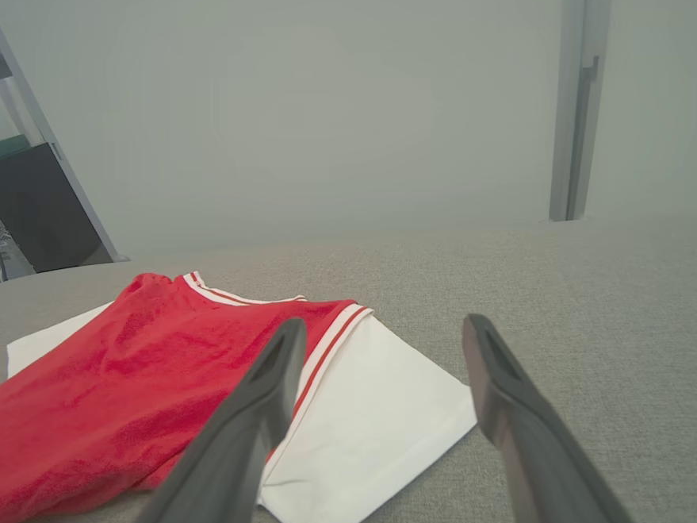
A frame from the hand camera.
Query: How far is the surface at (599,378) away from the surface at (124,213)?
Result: 95.6 cm
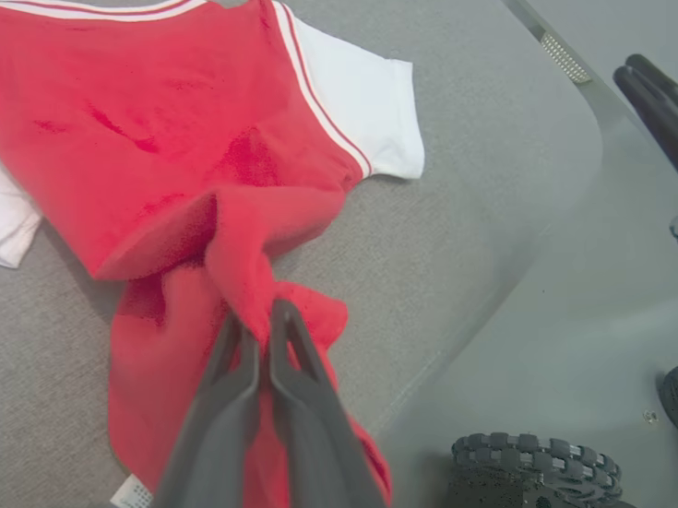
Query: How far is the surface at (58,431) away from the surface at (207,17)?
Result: 25.3 cm
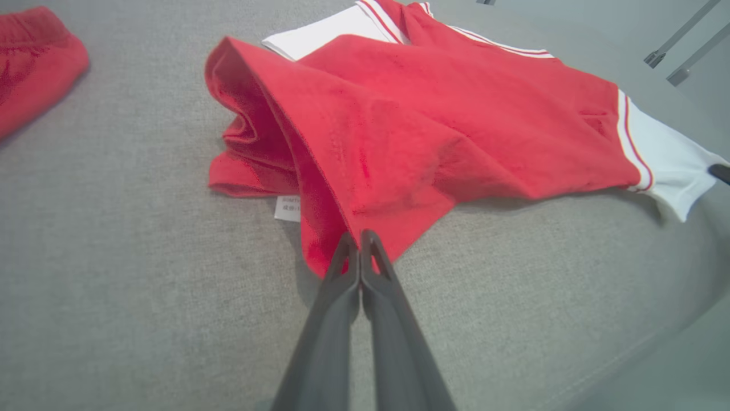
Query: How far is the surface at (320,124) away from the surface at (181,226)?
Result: 8.3 cm
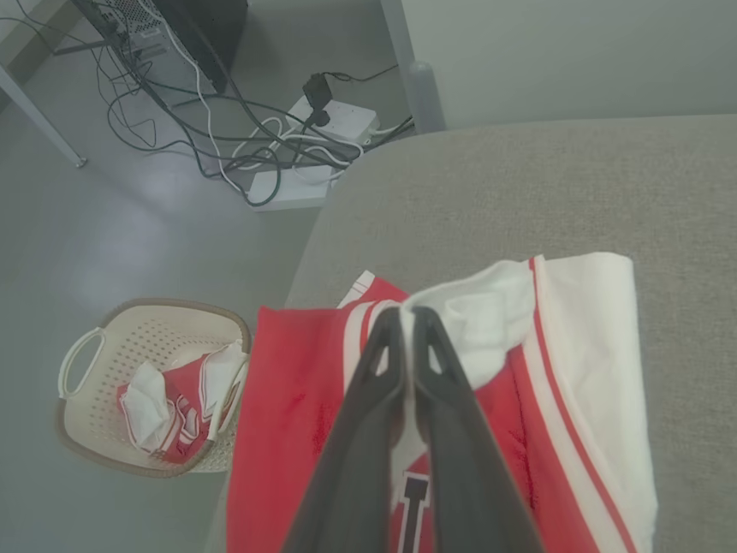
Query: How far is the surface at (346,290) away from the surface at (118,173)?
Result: 120.3 cm
